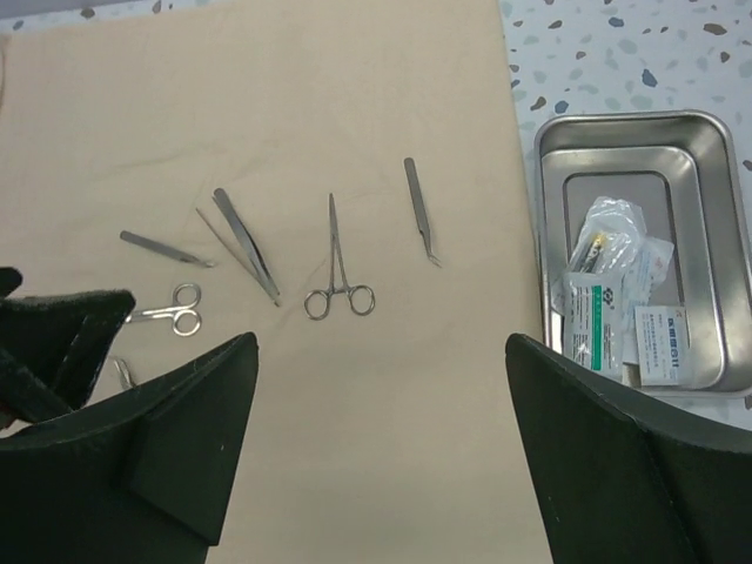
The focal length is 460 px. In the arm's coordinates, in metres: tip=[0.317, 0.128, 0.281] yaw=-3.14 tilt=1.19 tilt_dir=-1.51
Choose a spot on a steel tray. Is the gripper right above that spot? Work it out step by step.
Steel tray: at (711, 176)
Where the gripper would land: (429, 401)
Offset right in the image: about 0.251 m
Offset up in the image: about 0.187 m
Image right, in the arm's axes = (cos(yaw), sin(yaw)) = (cos(-3.14), sin(-3.14)) = (-1.000, -0.002)
Image up, in the arm's axes = (-sin(yaw), cos(yaw)) = (0.002, -1.000)
Move = offset right * image right + offset up * image up = 0.251 * (-1.000, -0.002) + 0.187 * (0.002, -1.000) = (-0.251, -0.188) m
Goal = tip + move = (0.317, 0.128) + (-0.251, -0.188) = (0.066, -0.060) m
Length of the move = sqrt((-0.251)^2 + (-0.188)^2) = 0.314 m
Lined up (within 0.02 m)? 0.314 >= 0.02, so no
